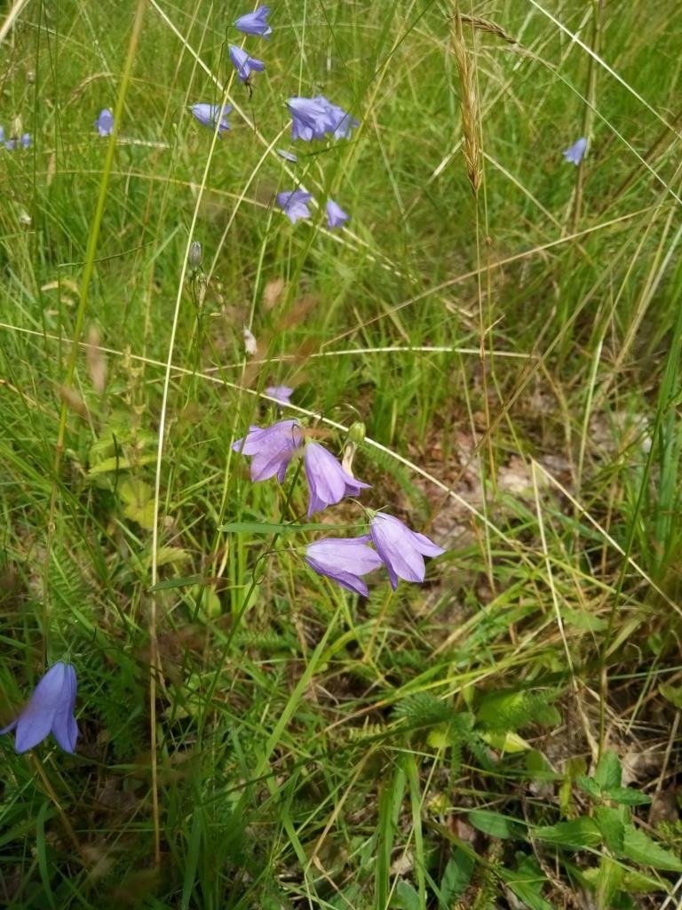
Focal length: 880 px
<question>How far does the camera sit from the green leaf at column 571, row 834?
(1) 17 centimeters
(2) 28 centimeters
(3) 6 centimeters
(4) 11 centimeters</question>
<answer>(2)</answer>
<question>Does the surface at column 392, row 413 sit beyond the 20 centimeters mark from the camera?
(1) No
(2) Yes</question>
<answer>(2)</answer>
<question>Compare the depth of the surface at column 432, row 598 and the drooping flower bell at column 344, row 561; which is closer to the camera?
(1) the drooping flower bell at column 344, row 561
(2) the surface at column 432, row 598</question>
<answer>(1)</answer>
<question>Please compute the straight-line distance between the green leaf at column 571, row 834 and the drooping flower bell at column 344, row 561.
(1) 12 centimeters
(2) 9 centimeters</question>
<answer>(1)</answer>
<question>Need depth of the surface at column 306, row 594 from the camera.
(1) 67 centimeters
(2) 34 centimeters</question>
<answer>(2)</answer>
